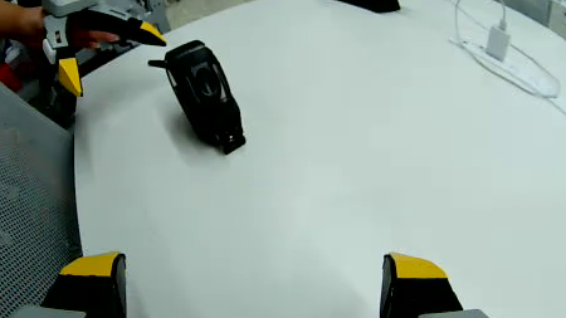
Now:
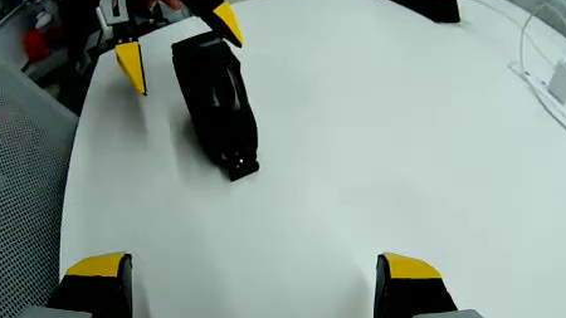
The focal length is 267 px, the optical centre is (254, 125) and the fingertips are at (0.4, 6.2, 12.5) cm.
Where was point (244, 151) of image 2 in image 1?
[232, 130]
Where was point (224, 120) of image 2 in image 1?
[213, 109]
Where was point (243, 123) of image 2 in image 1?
[229, 110]
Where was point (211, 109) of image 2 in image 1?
[204, 99]
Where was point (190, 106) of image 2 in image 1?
[185, 99]
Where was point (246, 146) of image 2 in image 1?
[233, 127]
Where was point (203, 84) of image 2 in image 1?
[195, 80]
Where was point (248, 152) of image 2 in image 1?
[236, 130]
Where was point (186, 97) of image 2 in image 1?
[177, 95]
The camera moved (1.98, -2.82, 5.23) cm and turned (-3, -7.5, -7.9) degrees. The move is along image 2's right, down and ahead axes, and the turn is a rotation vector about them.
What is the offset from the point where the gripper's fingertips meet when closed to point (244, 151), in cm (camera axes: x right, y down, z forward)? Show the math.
In image 1: (232, 130)
Lens distortion: small
Without the rotation = (232, 130) rotated by (3, 7.5, 7.9) degrees = (267, 115)
Disparity in y = 115 - 151 = -36 px
Pixels from centre = 115 - 125 = -10 px
Depth = (focal length * move down - pixels from centre * move ahead) / disparity = (267 * (-2.82) - (-10) * 5.23) / (-36) = (-752.94 - (-52.3)) / (-36) = -700.64 / (-36) = 19.5 cm
Right of the camera = (x - centre x) * depth / focal length = (244 - 254) * 19.5 / 267 = -0.7 cm
Down from the camera = (y - centre y) * depth / focal length = (151 - 125) * 19.5 / 267 = 1.9 cm
Offset = (right, down, depth) - fingertips = (-0.7, 1.9, 19.5) - (0.4, 6.2, 12.5) = (-1.1, -4.3, 7.0) cm
If I closed now, would that point be between the fingertips? no
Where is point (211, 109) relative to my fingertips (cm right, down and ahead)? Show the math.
In image 1: (204, 99)
Lens distortion: small
Without the rotation = (204, 99) rotated by (3, 7.5, 7.9) degrees = (244, 81)
Disparity in x = 244 - 211 = 33 px
Pixels from centre = 244 - 254 = -10 px
Depth = (focal length * move right - pixels from centre * move ahead) / disparity = (267 * 1.98 - (-10) * 5.23) / 33 = (528.66 - (-52.3)) / 33 = 580.96 / 33 = 17.6 cm
Right of the camera = (x - centre x) * depth / focal length = (211 - 254) * 17.6 / 267 = -2.8 cm
Down from the camera = (y - centre y) * depth / focal length = (109 - 125) * 17.6 / 267 = -1.1 cm
Offset = (right, down, depth) - fingertips = (-2.8, -1.1, 17.6) - (0.4, 6.2, 12.5) = (-3.2, -7.3, 5.1) cm
If I closed now, would that point be between the fingertips? no
